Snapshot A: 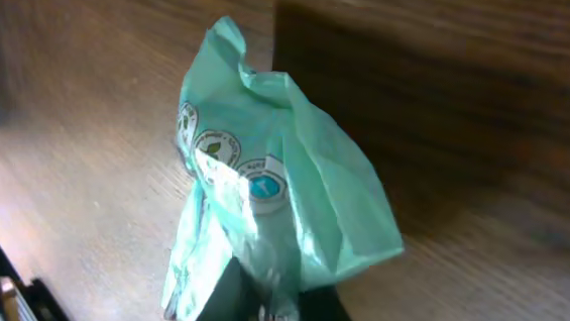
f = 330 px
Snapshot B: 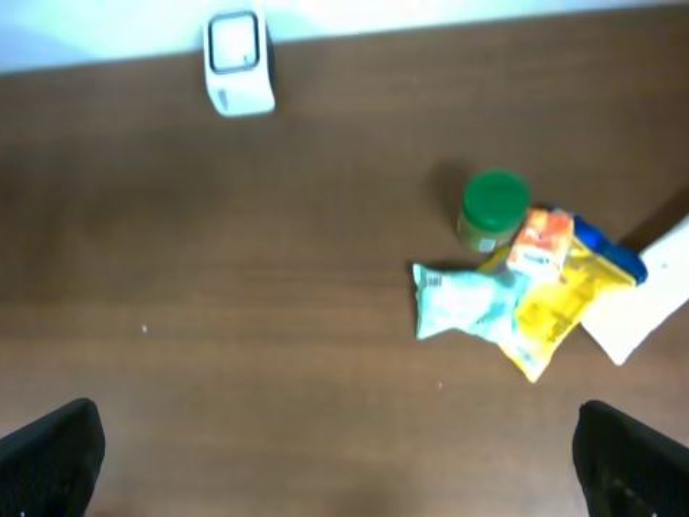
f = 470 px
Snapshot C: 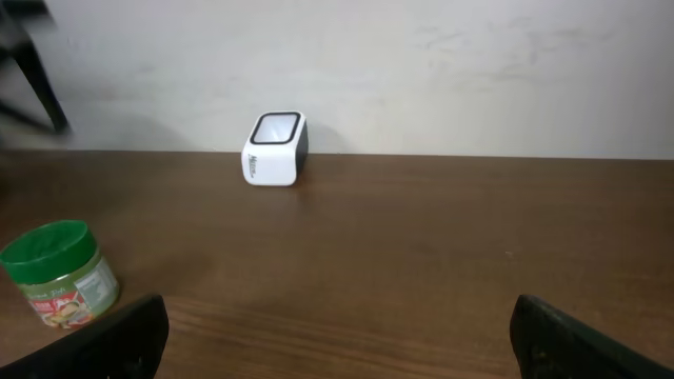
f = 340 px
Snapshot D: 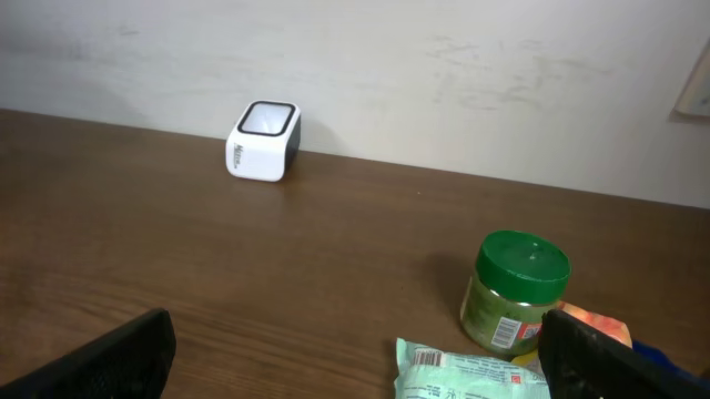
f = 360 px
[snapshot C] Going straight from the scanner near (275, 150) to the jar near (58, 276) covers 31.1 cm.
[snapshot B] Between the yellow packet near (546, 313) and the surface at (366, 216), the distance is 23.9 cm.
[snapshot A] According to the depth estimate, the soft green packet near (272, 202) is 6.9 cm from the camera.
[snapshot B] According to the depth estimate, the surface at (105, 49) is 75.8 cm from the camera.
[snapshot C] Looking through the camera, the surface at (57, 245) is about 30.5 cm away.
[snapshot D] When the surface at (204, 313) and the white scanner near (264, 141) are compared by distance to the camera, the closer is the surface at (204, 313).
